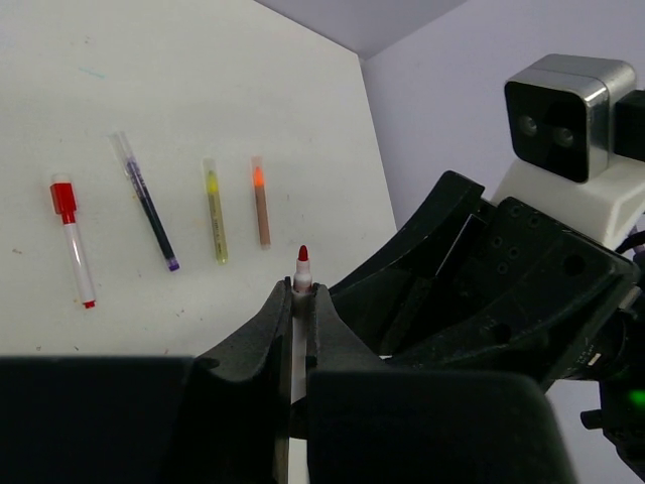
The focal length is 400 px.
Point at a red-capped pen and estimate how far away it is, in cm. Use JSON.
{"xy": [63, 201], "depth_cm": 32.1}
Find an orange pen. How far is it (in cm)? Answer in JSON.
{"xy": [256, 161], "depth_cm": 51.1}
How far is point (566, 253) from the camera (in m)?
0.135
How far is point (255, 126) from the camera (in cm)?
52.3
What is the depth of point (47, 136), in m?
0.329
